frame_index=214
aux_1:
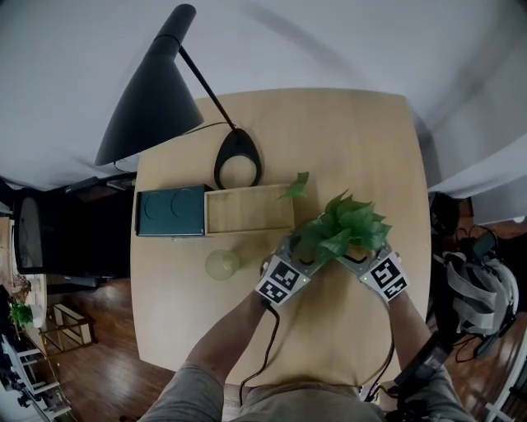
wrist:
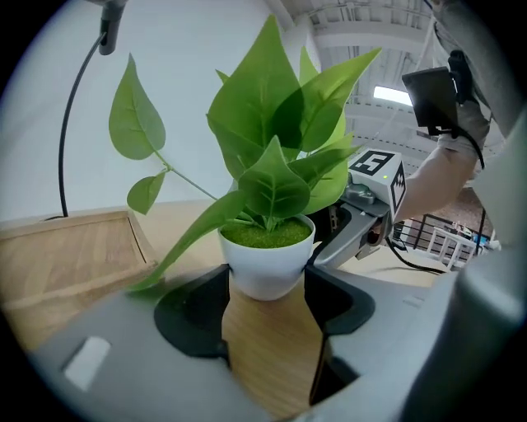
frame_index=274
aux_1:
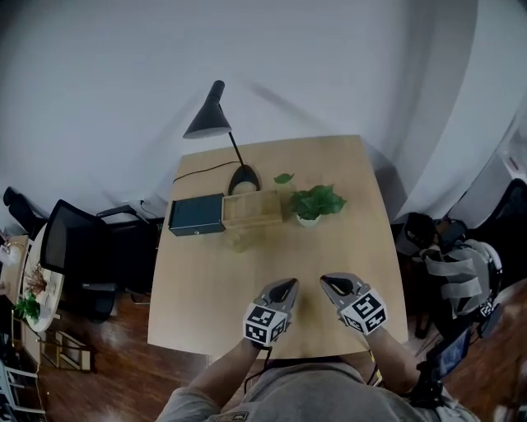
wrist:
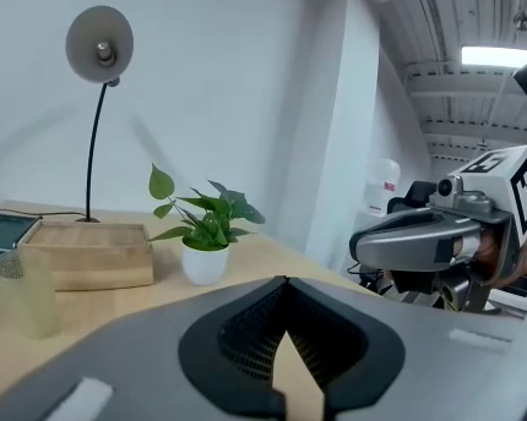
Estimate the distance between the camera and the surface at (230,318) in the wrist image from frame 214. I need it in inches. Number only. 3.6
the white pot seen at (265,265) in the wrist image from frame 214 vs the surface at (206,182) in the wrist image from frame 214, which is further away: surface at (206,182) in the wrist image from frame 214
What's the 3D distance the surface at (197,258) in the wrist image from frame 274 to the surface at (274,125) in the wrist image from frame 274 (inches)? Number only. 33.8
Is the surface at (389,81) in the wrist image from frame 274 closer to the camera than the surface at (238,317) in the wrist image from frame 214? Nope.
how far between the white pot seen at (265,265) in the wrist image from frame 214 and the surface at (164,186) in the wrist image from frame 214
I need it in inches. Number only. 20.1
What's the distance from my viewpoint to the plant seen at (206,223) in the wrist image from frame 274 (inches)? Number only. 13.3
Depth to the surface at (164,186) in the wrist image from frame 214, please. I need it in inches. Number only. 15.4
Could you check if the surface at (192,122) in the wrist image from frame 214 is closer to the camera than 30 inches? Yep.
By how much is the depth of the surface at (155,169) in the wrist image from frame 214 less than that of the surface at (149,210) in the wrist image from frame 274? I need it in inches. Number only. 14.0
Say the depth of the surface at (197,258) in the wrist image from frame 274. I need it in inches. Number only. 13.0
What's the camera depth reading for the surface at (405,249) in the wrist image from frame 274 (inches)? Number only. 4.3
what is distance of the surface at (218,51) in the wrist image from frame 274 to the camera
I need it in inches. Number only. 26.0
